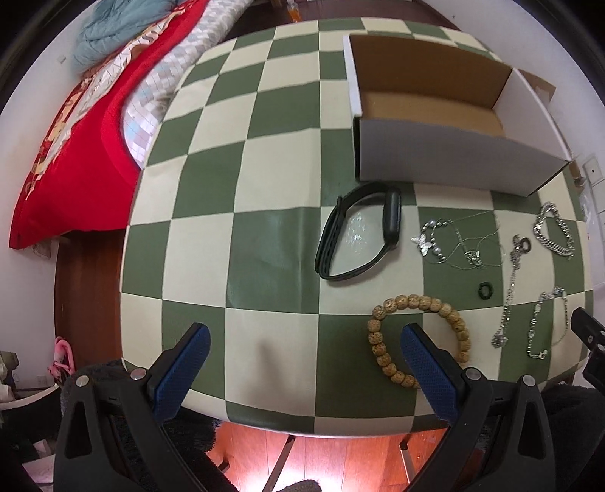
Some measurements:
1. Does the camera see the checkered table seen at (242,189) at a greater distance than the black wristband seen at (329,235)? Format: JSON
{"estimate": true}
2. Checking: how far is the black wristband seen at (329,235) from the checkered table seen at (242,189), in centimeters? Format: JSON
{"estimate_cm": 9.2}
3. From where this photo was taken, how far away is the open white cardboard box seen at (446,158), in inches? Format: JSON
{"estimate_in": 5.1}
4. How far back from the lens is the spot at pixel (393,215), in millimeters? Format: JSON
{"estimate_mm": 131}
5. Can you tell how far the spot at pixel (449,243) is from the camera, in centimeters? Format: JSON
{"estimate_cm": 15.1}
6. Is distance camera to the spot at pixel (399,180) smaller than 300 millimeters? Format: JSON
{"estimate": true}
